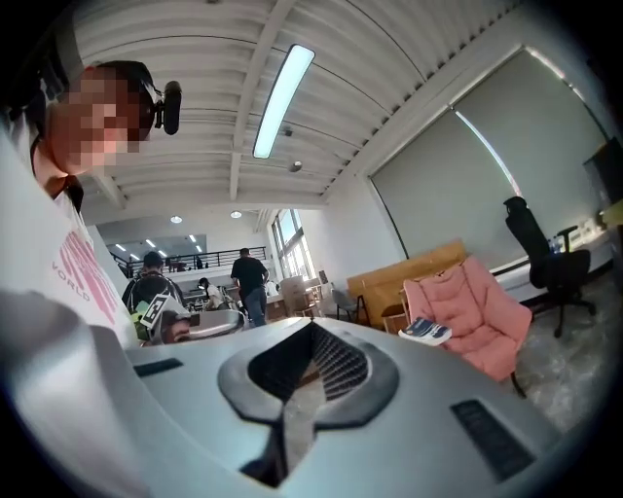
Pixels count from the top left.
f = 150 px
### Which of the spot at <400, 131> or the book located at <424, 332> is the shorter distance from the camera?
The book located at <424, 332>

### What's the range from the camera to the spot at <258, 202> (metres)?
2.356 metres

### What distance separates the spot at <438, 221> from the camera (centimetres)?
154.5 centimetres

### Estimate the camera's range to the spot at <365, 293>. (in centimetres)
234.4 centimetres

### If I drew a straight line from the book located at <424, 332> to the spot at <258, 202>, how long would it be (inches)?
102.4 inches

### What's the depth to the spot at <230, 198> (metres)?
2.102 metres

